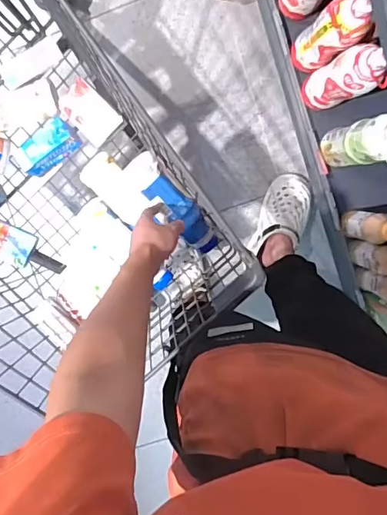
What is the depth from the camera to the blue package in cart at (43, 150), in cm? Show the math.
Edges: (20, 169), (73, 127)
Physical span across the view ~ 12.1 cm
Apparent span = sqrt((73 - 20)**2 + (169 - 127)**2) = 68 px
Focal length ~ 450 px
Depth = focal length * physical span / apparent span = 450 * 12.1 / 68 = 80.1 cm
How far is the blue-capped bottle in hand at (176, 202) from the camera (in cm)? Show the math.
Edges: (133, 159), (214, 247)
Physical span across the view ~ 20.2 cm
Apparent span = sqrt((214 - 133)**2 + (247 - 159)**2) = 120 px
Depth = focal length * physical span / apparent span = 450 * 20.2 / 120 = 75.8 cm
